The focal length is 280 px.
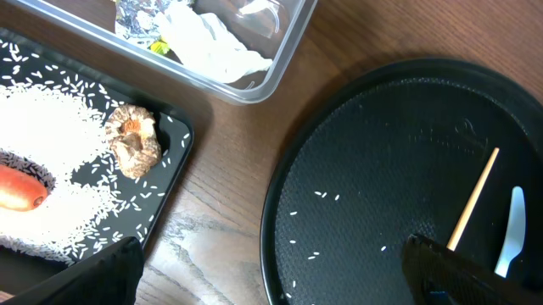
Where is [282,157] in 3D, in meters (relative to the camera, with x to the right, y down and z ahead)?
(0.008, 0.004, 0.269)

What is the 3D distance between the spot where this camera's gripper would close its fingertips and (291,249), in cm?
19.1

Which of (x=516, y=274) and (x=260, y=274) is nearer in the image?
(x=260, y=274)

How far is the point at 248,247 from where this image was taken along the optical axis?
273 mm

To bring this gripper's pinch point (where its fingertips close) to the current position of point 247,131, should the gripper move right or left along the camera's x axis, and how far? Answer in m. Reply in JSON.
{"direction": "left", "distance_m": 0.025}

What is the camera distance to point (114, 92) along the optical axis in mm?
256

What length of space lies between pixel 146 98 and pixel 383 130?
0.238 meters

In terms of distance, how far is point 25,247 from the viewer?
0.246 meters

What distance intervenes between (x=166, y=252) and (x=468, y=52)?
0.385 meters

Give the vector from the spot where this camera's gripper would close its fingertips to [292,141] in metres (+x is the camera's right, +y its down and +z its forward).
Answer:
(0.019, -0.045, 0.175)

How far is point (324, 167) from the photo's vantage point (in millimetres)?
279

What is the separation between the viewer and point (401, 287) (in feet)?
0.950

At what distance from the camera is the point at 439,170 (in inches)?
11.61

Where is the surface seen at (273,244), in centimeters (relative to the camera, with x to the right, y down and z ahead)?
(0.0, 9.1, 27.3)

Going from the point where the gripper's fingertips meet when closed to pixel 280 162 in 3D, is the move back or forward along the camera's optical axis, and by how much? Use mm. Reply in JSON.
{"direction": "forward", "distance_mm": 174}

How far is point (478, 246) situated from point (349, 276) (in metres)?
0.151

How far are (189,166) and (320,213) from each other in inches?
5.41

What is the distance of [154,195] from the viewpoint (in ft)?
0.847

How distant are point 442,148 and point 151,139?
296 mm

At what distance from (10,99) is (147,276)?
203 millimetres

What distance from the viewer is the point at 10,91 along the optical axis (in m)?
0.245

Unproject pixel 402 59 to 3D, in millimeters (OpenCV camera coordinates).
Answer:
(138, -101, 295)

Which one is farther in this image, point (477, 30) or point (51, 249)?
point (477, 30)

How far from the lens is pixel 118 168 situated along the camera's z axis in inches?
10.05
